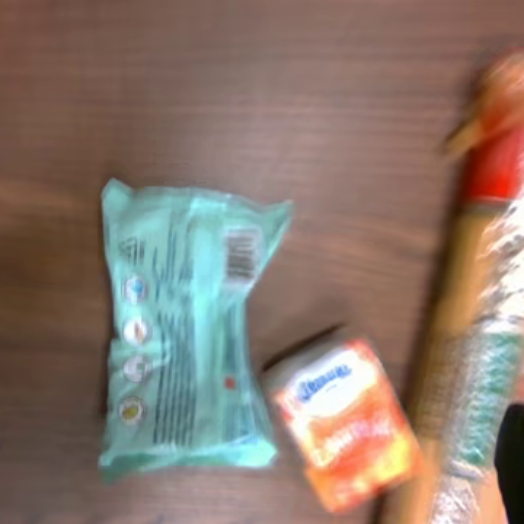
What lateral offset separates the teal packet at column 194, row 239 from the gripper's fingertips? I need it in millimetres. left: 19 millimetres
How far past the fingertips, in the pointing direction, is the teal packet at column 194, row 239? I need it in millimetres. 119 millimetres
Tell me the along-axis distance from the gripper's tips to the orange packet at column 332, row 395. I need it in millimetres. 100 millimetres
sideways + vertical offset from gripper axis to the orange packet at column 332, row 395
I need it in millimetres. right: 44 millimetres, down: 80 millimetres
